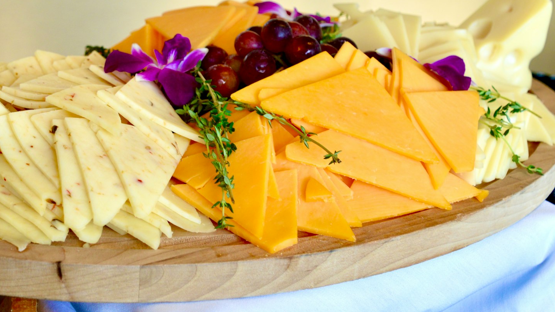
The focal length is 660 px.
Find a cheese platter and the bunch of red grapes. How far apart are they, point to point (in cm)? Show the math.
Cheese platter: pixel (218, 152), depth ≈ 41.5 cm
Bunch of red grapes: pixel (265, 52), depth ≈ 47.9 cm
Gap across the image ≈ 7.8 cm
Depth gap = 47.9 - 41.5 = 6.4 cm
Straight-line distance = √(gap across the image² + depth gap²) = √(7.8² + 6.4²) = 10.1 cm
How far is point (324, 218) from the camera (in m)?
0.398
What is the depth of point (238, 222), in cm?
38.9
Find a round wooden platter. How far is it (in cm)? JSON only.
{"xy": [180, 254], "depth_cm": 37.6}
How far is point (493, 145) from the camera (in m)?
0.480
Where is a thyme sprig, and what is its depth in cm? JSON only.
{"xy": [219, 136], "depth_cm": 40.1}
